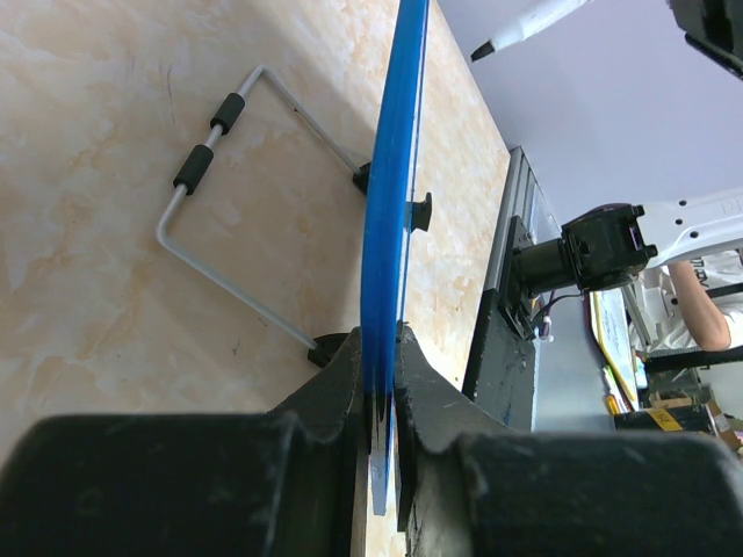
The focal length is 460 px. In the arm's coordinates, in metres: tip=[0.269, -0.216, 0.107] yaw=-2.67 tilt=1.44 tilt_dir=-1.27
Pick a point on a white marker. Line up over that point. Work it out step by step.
White marker: pixel (532, 23)
Going straight down, the gripper lands at: (216, 383)
Offset right in the picture ≈ -0.021 m (measured in the arm's xy plane; from this camera angle, the point appears right of the landing spot)
Offset up in the picture ≈ 0.071 m
Picture right, in the arm's axes = (cos(yaw), sin(yaw)) = (cos(-2.67), sin(-2.67)) = (-0.891, -0.454)
Picture up, in the arm's axes = (-sin(yaw), cos(yaw)) = (0.454, -0.891)
Move = offset right × picture right + offset up × picture up = -0.021 × (-0.891, -0.454) + 0.071 × (0.454, -0.891) = (0.051, -0.054) m
Target = tip + move = (0.269, -0.216) + (0.051, -0.054) = (0.320, -0.270) m
Distance to move = √(0.051² + (-0.054)²) = 0.074 m
Lined up to begin with (within 0.02 m)? 0.074 ≥ 0.02, so no
